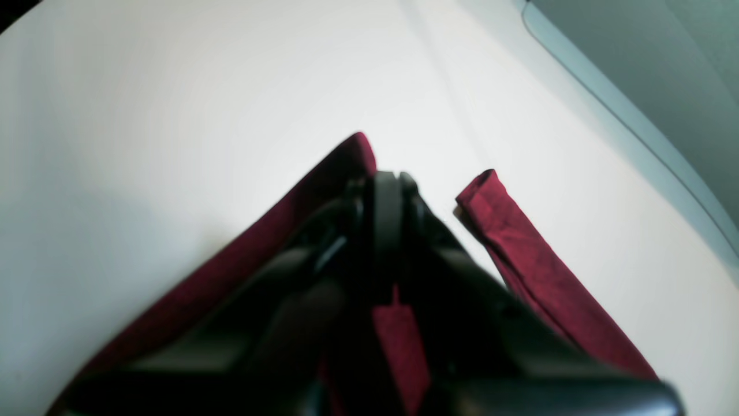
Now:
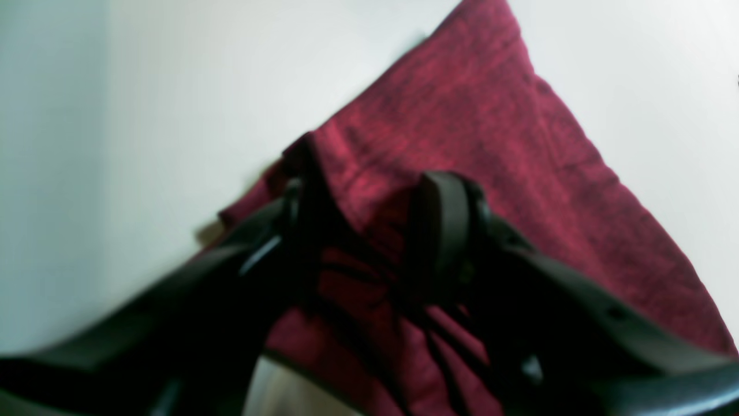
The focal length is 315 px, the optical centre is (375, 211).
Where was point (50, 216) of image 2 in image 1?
out of view
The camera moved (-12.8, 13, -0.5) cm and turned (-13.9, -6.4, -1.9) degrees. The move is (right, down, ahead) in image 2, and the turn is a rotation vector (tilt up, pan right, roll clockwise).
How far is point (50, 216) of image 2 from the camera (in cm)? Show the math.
Same point in image 1: out of view, so can't triangulate
Depth ~ 9.3 cm
